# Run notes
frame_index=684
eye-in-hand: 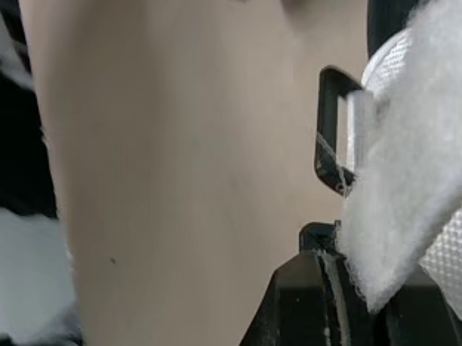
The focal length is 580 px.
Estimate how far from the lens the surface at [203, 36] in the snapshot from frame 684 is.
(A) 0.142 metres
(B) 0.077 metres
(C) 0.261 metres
C

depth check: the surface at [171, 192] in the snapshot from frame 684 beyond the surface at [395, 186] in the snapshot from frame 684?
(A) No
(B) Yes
B

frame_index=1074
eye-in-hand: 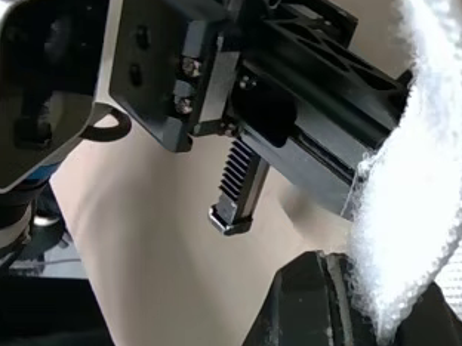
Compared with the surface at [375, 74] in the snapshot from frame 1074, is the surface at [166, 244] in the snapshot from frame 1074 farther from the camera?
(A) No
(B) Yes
B

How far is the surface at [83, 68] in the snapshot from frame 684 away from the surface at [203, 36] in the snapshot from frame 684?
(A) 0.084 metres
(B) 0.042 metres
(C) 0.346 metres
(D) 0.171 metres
A

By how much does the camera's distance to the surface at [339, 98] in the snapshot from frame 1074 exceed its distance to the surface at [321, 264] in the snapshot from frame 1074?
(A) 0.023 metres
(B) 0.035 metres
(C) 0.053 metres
C

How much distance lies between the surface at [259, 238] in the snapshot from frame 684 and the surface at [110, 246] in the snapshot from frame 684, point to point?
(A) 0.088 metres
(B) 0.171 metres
A

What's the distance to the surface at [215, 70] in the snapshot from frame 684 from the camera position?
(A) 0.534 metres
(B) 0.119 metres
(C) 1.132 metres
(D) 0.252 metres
D

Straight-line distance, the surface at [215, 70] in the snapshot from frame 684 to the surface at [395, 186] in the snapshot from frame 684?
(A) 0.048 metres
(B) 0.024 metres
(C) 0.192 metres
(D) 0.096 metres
C

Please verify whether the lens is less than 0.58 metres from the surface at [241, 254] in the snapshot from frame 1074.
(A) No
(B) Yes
B

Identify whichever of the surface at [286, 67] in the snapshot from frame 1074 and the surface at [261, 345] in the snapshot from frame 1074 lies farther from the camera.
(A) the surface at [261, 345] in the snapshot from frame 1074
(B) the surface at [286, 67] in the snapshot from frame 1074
B

